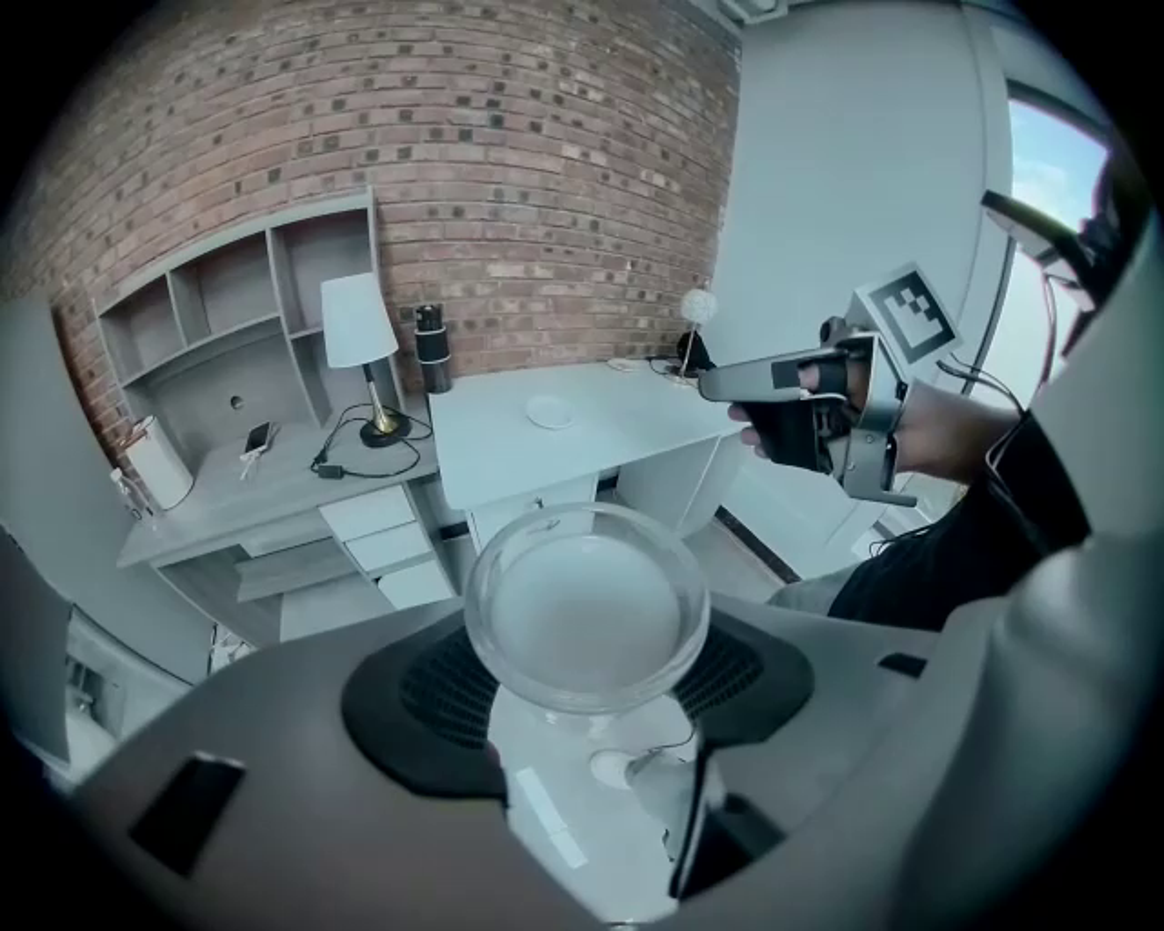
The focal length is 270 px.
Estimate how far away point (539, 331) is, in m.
0.929
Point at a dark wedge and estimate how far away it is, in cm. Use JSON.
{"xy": [793, 433], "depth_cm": 19.6}
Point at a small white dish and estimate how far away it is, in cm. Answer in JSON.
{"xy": [551, 411], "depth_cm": 72.6}
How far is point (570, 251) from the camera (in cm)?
80.7
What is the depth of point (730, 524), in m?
1.381
